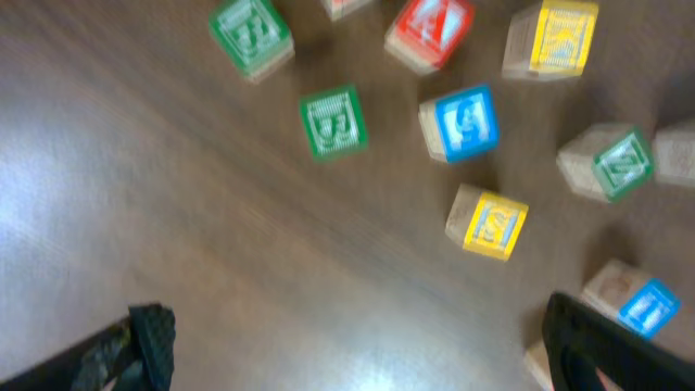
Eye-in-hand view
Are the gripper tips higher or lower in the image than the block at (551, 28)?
Lower.

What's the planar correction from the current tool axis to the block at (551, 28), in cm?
Right 10.4 centimetres, then up 7.0 centimetres.

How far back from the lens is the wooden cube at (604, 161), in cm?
Around 19.5 centimetres.

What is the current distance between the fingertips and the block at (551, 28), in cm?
Around 17.9 centimetres.

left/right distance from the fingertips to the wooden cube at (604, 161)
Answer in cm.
Right 14.4 centimetres.

